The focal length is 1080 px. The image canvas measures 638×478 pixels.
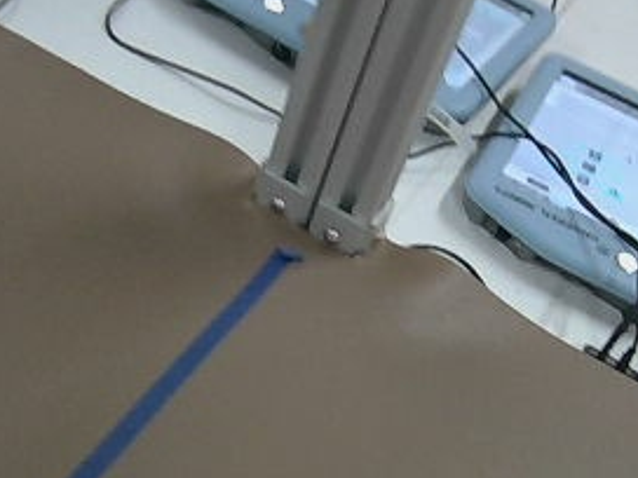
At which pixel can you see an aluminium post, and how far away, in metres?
(383, 24), 0.484 metres

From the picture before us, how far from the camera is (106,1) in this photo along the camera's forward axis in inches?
34.03

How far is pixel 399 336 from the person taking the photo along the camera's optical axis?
21.03 inches

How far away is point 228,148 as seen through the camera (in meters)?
0.60

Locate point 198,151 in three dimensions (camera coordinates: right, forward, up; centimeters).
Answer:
(-6.5, 59.5, 4.7)

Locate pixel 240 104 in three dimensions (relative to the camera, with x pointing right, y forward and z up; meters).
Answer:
(-0.058, 0.814, 0.099)

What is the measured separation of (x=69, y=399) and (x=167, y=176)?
15.7cm

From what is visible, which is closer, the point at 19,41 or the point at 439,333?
the point at 439,333

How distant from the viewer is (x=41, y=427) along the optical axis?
17.49 inches

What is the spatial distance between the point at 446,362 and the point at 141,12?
456 mm

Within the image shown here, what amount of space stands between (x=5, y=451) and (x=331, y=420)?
14.2 cm

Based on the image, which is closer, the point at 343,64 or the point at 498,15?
the point at 343,64

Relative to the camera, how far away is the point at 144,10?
0.87m

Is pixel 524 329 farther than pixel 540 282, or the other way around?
pixel 540 282

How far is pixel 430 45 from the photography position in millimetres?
480

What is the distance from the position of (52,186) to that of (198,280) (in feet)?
0.30

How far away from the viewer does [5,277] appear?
498 mm

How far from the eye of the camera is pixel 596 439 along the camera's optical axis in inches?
20.43
